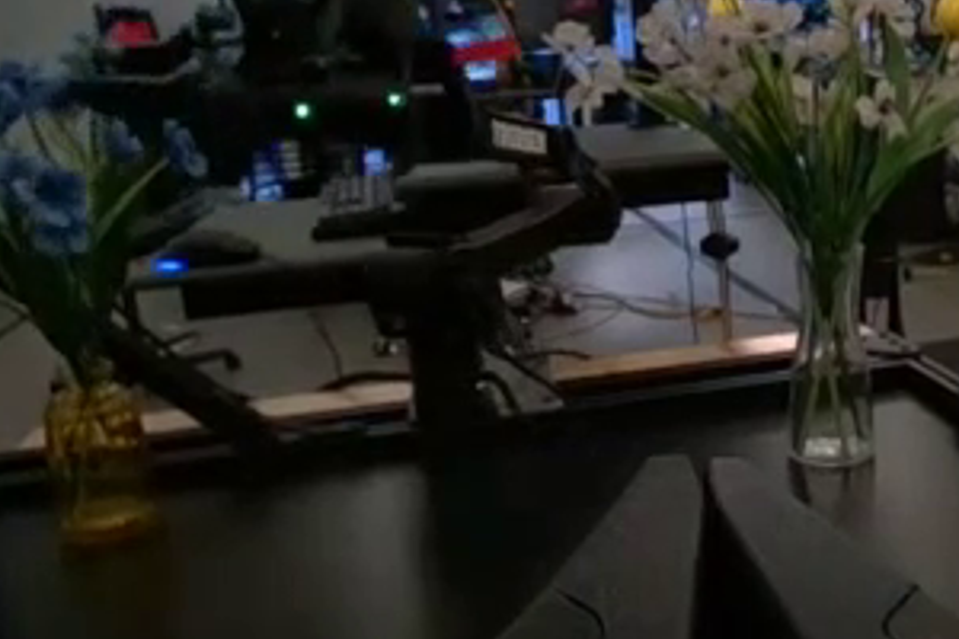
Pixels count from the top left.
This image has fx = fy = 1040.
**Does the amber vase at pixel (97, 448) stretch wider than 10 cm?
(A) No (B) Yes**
(A)

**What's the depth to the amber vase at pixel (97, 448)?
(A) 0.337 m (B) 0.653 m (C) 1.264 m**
(B)

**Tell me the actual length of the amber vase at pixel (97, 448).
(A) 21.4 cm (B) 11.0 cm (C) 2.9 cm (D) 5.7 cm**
(B)

